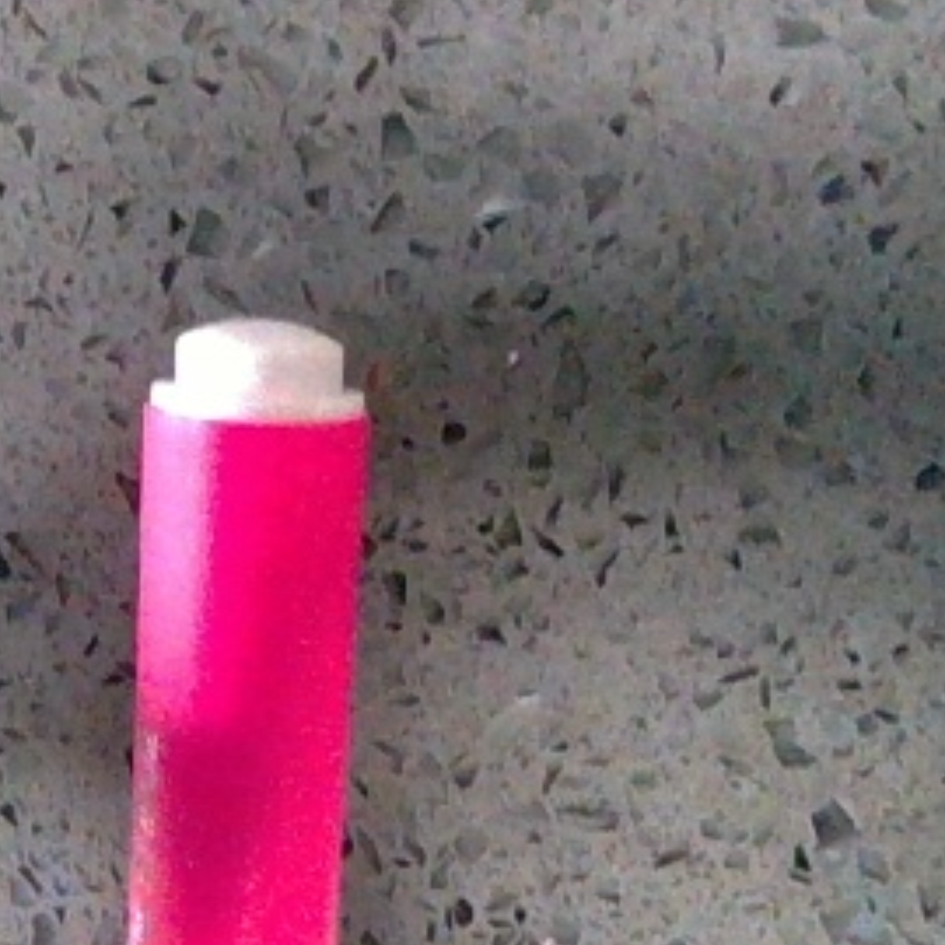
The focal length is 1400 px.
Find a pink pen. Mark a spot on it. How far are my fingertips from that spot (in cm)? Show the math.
Where the fingertips would meet: pixel (409, 722), depth ~ 10.0 cm
Pink pen: pixel (253, 435), depth ~ 9.1 cm
Forward = object depth - fingertip depth = 9.1 - 10.0 = -0.9 cm
Right of the fingertips ~ -1.1 cm
Down from the fingertips ~ -2.1 cm
Distance = sqrt(forward**2 + right**2 + down**2) = sqrt((-0.9)**2 + (-1.1)**2 + (-2.1)**2) = 2.5 cm
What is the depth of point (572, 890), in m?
0.106
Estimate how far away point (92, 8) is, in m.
0.101
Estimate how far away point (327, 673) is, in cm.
9.5
